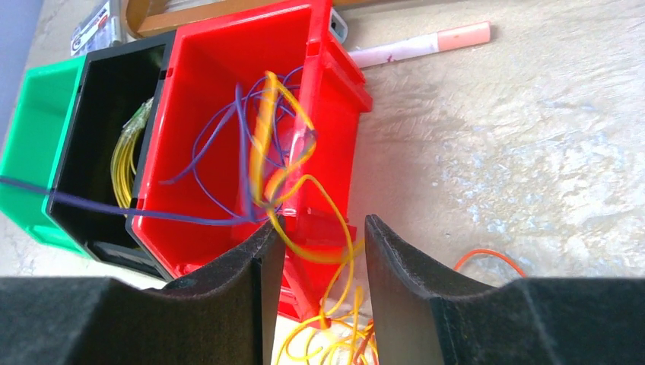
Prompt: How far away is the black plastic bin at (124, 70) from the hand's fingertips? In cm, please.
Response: about 24.6 centimeters

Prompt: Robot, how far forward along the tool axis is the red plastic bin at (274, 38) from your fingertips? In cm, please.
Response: about 11.9 centimeters

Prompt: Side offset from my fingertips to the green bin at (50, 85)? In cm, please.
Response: left 28.4 centimeters

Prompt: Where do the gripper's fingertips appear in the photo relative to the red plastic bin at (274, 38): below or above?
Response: below

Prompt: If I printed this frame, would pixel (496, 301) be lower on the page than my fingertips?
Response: yes

